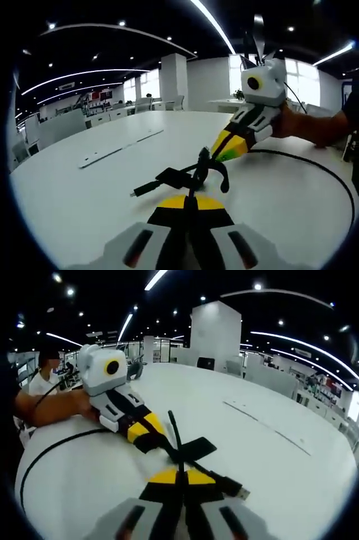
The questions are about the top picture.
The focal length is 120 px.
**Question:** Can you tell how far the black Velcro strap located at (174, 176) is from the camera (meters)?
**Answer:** 0.172 m

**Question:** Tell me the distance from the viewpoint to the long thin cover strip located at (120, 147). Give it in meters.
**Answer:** 0.284 m

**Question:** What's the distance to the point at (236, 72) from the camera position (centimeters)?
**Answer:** 385.0 cm

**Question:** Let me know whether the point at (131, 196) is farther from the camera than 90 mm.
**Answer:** yes

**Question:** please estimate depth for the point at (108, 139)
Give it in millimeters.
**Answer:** 359 mm

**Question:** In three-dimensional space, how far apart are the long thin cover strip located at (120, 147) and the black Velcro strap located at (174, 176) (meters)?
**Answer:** 0.197 m

